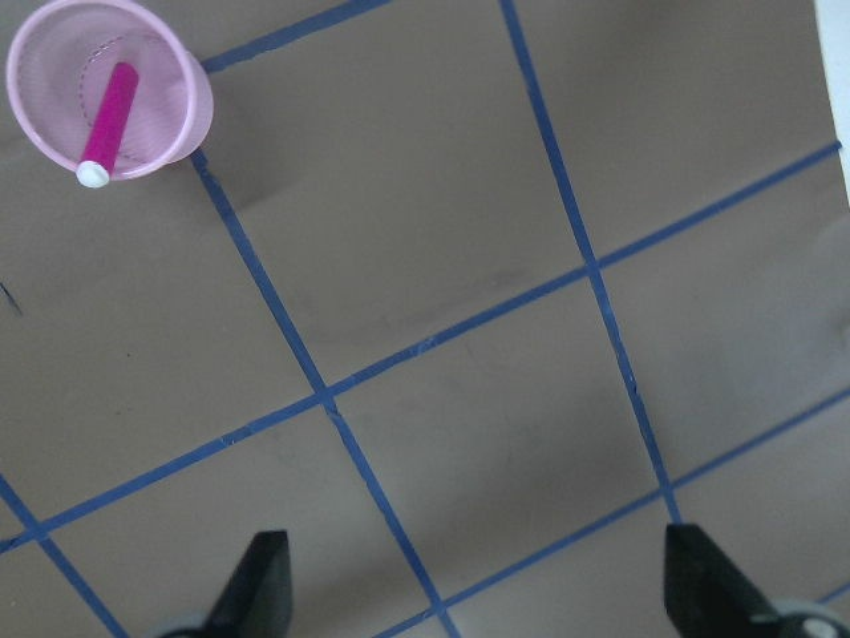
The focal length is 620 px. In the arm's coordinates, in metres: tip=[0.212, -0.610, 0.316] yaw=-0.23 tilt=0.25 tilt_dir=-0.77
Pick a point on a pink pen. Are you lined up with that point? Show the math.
Pink pen: at (98, 158)
Where the gripper would land: (352, 298)
Error right in the image ~ -0.134 m
Error up in the image ~ 0.102 m
Image right, in the arm's axes = (cos(yaw), sin(yaw)) = (cos(-0.23), sin(-0.23)) = (0.974, -0.228)
Image up, in the arm's axes = (-sin(yaw), cos(yaw)) = (0.228, 0.974)
Move = error right * image right + error up * image up = -0.134 * (0.974, -0.228) + 0.102 * (0.228, 0.974) = (-0.107, 0.130) m
Target = tip + move = (0.212, -0.610) + (-0.107, 0.130) = (0.105, -0.480) m
Length of the move = sqrt((-0.107)**2 + 0.130**2) = 0.168 m
Lined up (within 0.02 m)? 0.168 >= 0.02, so no
